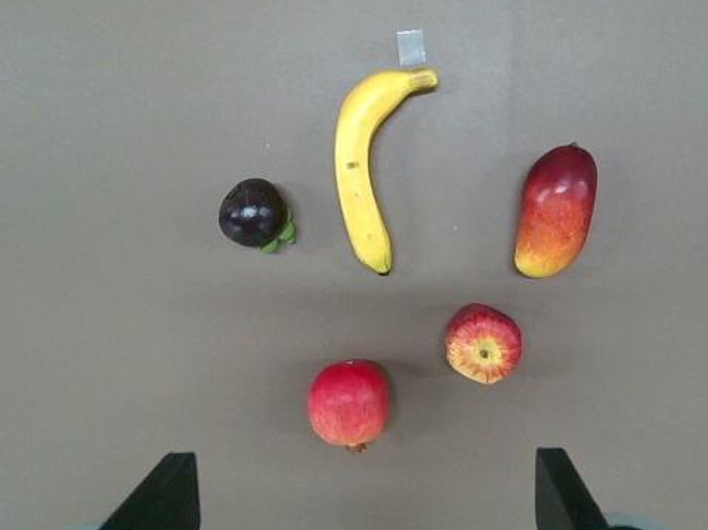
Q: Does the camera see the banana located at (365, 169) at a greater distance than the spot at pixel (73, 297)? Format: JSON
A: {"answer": false}
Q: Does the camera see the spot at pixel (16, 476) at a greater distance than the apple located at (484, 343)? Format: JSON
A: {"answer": true}
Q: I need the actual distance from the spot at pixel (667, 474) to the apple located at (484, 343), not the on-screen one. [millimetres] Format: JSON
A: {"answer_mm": 258}
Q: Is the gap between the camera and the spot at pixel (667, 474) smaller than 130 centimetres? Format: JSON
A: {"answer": true}
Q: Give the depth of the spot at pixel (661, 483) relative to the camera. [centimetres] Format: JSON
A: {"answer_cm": 56}
